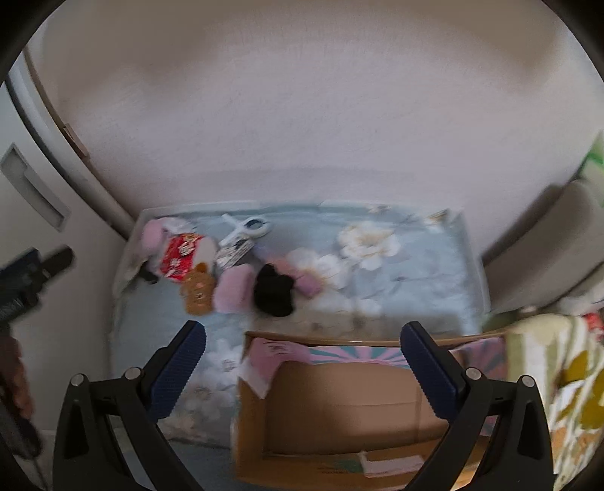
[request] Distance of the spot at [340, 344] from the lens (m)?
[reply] 0.213m
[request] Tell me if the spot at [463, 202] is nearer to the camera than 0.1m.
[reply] no
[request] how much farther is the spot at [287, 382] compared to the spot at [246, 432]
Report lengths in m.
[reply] 0.091m
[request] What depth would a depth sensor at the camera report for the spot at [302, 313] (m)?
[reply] 0.324m
